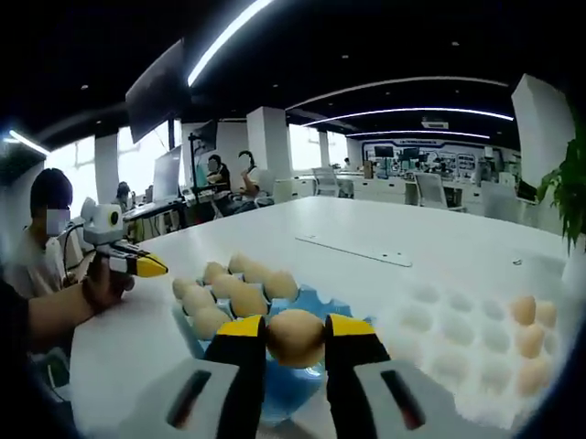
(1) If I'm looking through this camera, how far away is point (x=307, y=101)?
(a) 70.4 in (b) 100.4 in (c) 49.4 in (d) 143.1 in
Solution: (d) 143.1 in
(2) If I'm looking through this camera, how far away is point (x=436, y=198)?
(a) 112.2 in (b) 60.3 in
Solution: (b) 60.3 in
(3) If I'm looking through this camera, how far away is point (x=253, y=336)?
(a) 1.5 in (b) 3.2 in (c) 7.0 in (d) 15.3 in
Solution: (b) 3.2 in
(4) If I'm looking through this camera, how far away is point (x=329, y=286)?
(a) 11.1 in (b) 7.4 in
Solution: (a) 11.1 in
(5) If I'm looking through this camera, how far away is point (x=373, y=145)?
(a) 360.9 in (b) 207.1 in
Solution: (b) 207.1 in
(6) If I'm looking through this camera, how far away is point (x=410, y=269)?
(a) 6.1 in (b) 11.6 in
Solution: (b) 11.6 in
